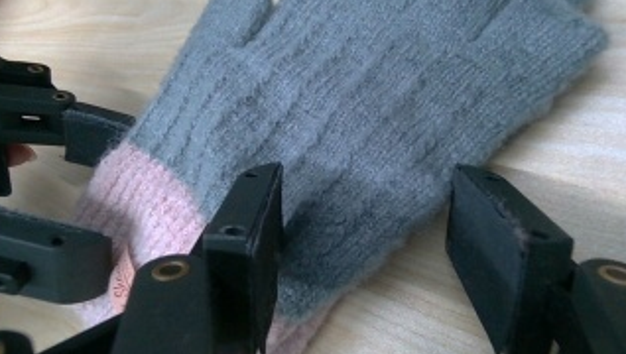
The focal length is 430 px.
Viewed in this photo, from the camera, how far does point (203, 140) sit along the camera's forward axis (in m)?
0.135

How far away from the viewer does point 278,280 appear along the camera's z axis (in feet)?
0.328

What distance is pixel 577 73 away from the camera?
8.8 centimetres

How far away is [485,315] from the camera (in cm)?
7.7

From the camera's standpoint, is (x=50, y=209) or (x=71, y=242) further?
(x=50, y=209)

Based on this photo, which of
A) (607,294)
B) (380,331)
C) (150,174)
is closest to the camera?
(607,294)

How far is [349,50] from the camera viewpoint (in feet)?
0.355

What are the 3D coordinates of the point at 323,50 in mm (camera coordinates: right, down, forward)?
(3, -34, 114)

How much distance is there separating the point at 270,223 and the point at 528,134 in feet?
0.203

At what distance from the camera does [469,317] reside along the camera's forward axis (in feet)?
0.333

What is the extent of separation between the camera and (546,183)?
0.100 meters

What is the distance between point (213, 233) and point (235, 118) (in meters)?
0.061

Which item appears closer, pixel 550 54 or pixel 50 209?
pixel 550 54

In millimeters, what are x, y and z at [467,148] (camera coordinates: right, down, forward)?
(33, -6, 90)

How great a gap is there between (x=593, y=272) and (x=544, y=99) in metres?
0.040

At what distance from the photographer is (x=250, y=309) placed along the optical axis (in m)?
0.071

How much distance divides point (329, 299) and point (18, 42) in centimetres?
30.1

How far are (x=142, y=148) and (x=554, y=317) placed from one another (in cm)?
12.5

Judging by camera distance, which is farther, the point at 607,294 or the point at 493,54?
the point at 493,54

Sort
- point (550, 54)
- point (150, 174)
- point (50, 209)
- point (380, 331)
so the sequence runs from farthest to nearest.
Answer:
point (50, 209) → point (150, 174) → point (380, 331) → point (550, 54)

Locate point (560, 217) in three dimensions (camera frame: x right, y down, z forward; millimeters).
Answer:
(57, 9, 97)

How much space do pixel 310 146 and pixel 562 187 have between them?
0.197 feet

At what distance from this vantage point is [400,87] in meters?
0.097
